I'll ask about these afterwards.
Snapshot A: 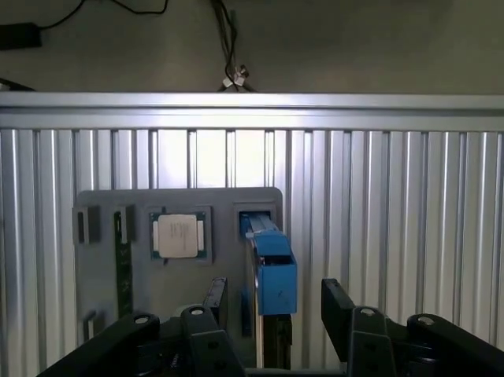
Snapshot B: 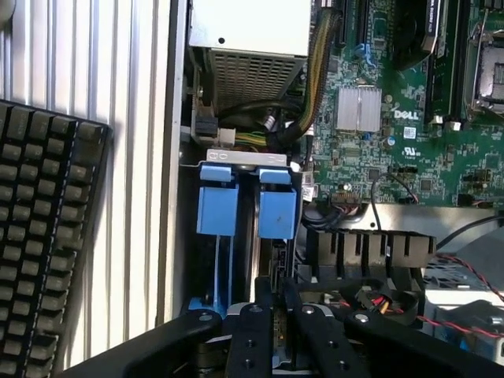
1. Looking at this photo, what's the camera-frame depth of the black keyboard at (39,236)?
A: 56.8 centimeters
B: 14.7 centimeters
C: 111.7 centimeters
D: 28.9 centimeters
D
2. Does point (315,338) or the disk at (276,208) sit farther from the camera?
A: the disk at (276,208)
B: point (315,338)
A
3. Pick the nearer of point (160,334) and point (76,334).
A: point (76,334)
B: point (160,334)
B
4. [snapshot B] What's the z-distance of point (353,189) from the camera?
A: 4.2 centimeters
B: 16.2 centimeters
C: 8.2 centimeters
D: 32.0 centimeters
D
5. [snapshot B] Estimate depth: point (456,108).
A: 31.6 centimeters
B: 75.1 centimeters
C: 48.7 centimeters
A
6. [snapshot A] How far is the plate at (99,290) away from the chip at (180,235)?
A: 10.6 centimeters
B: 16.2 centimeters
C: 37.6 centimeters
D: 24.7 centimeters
A
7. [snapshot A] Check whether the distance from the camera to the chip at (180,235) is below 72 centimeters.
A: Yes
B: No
A
